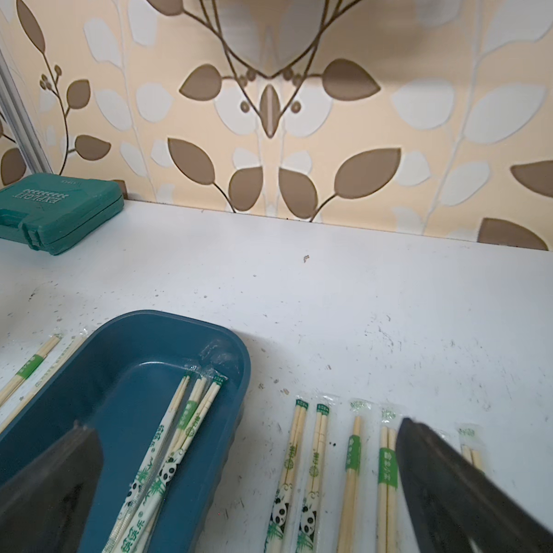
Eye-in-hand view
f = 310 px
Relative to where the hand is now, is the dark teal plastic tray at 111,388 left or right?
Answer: left
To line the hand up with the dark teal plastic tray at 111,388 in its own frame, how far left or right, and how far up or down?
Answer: 0.140 metres left; 0.160 metres down
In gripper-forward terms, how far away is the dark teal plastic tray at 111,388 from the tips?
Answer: 0.175 metres
